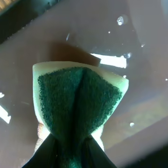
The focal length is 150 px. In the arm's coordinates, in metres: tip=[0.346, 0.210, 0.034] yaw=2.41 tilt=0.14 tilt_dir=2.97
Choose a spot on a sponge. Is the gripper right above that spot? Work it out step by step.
Sponge: at (76, 101)
Where the gripper would land: (68, 138)
Error right in the image ~ 0.004 m
Error up in the image ~ 0.027 m
Image right, in the arm's axes = (cos(yaw), sin(yaw)) = (cos(2.41), sin(2.41)) = (-0.744, 0.668)
Image up, in the arm's axes = (-sin(yaw), cos(yaw)) = (-0.668, -0.744)
Move = error right * image right + error up * image up = 0.004 * (-0.744, 0.668) + 0.027 * (-0.668, -0.744) = (-0.021, -0.017) m
New position = tip + move = (0.346, 0.210) + (-0.021, -0.017) = (0.325, 0.193) m
Distance to move = sqrt((-0.021)**2 + (-0.017)**2) = 0.027 m
Lined up (within 0.02 m)? 0.027 >= 0.02, so no
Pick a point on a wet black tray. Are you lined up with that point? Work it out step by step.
Wet black tray: at (153, 60)
Where the gripper would land: (68, 138)
Error right in the image ~ 0.071 m
Error up in the image ~ 0.041 m
Image right, in the arm's axes = (cos(yaw), sin(yaw)) = (cos(2.41), sin(2.41)) = (-0.744, 0.668)
Image up, in the arm's axes = (-sin(yaw), cos(yaw)) = (-0.668, -0.744)
Move = error right * image right + error up * image up = 0.071 * (-0.744, 0.668) + 0.041 * (-0.668, -0.744) = (-0.080, 0.017) m
New position = tip + move = (0.346, 0.210) + (-0.080, 0.017) = (0.266, 0.227) m
Distance to move = sqrt((-0.080)**2 + 0.017**2) = 0.082 m
Lined up (within 0.02 m)? 0.082 >= 0.02, so no
